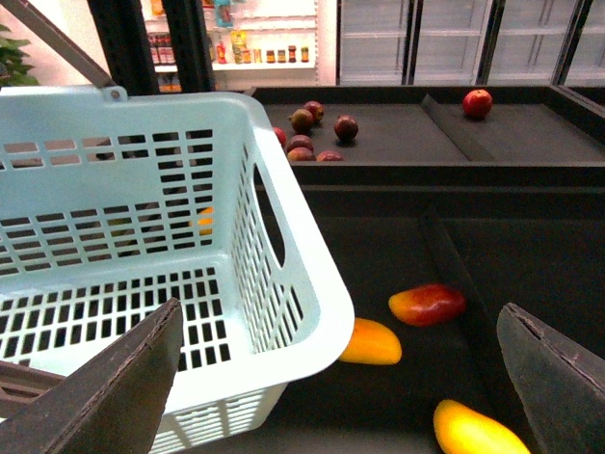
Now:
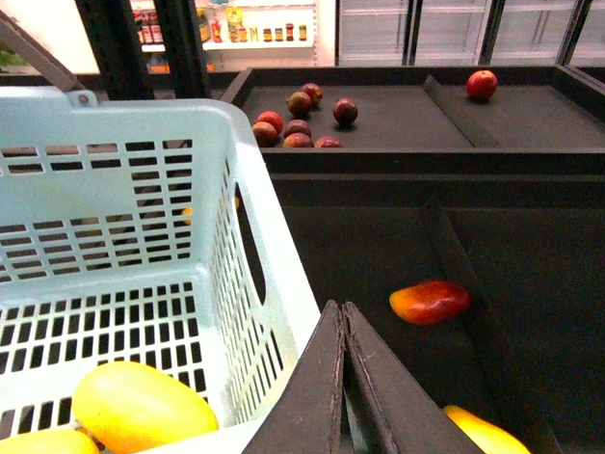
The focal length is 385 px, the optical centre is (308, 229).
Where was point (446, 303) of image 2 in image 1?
[443, 305]
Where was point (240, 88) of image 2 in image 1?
hidden
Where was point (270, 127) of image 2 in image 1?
hidden
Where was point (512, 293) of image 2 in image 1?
[506, 297]
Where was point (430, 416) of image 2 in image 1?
on the gripper
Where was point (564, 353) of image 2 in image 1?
hidden
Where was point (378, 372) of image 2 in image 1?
on the gripper
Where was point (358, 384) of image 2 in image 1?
on the gripper
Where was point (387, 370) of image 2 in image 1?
on the gripper
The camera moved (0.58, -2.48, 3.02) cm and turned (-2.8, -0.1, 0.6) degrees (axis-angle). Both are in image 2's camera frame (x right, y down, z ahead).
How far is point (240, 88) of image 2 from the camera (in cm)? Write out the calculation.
Same point in image 1: hidden, so can't triangulate
Depth by eye ≈ 138.6 cm
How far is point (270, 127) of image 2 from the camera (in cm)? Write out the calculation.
Same point in image 1: hidden, so can't triangulate
Depth by eye ≈ 106.1 cm
